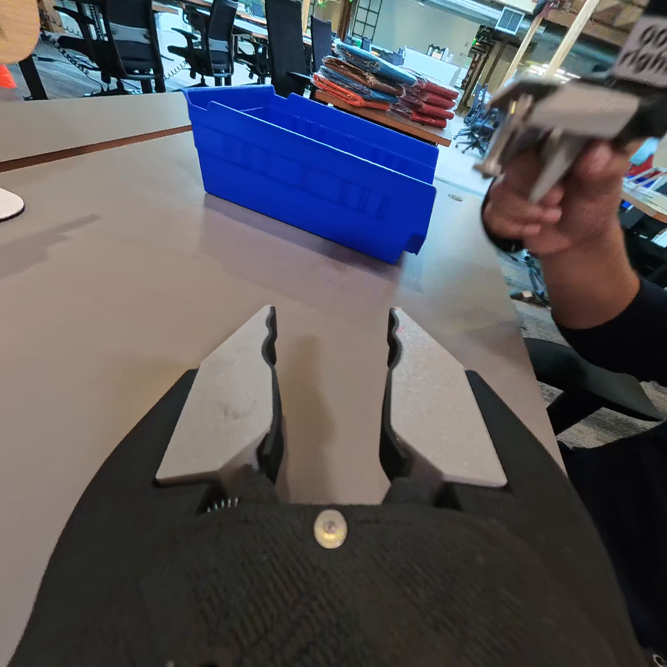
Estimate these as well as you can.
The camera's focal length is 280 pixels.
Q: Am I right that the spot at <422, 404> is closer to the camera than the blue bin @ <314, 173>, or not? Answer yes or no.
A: yes
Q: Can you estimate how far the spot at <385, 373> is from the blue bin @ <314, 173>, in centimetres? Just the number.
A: 22.8
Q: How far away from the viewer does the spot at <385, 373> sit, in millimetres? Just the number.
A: 234
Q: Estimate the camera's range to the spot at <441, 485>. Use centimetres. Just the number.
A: 6.2
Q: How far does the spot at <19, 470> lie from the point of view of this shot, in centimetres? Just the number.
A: 13.5
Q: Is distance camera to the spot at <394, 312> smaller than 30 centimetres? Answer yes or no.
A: yes
